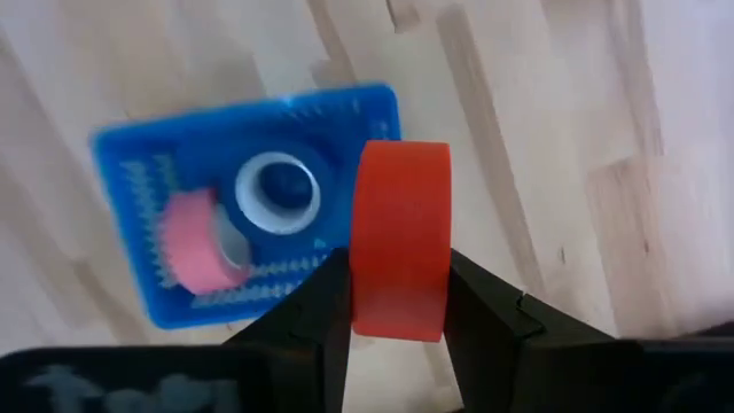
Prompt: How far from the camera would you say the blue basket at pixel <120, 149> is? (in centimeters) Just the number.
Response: 19.8

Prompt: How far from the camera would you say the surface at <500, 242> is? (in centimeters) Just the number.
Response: 26.5

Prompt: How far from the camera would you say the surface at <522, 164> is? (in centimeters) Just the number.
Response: 25.1

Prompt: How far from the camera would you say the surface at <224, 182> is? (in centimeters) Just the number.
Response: 22.5

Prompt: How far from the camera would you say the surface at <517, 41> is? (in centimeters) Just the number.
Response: 23.2

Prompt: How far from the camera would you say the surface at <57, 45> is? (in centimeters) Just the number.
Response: 22.9

